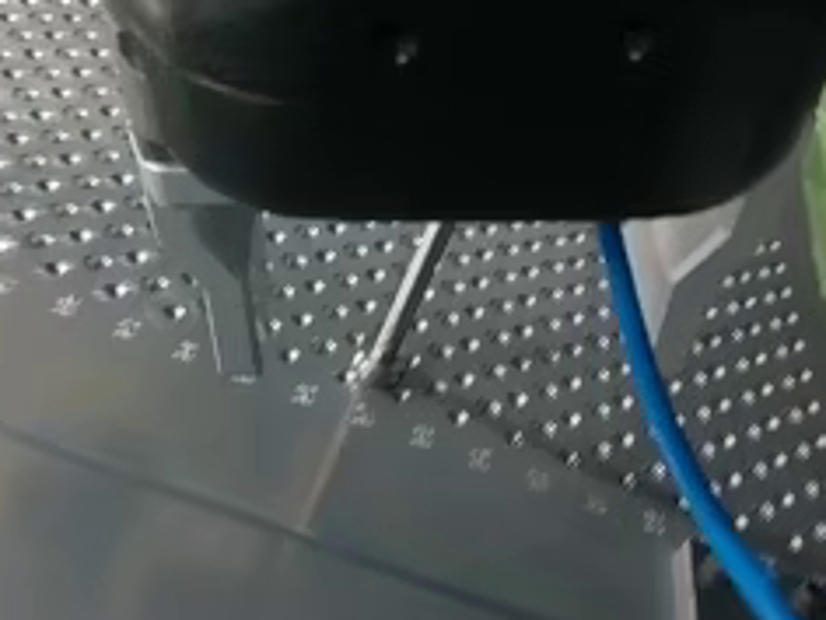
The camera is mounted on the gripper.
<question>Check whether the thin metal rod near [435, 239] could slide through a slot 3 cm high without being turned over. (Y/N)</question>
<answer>N</answer>
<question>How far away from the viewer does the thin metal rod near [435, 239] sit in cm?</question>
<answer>I'd estimate 32.2 cm.</answer>
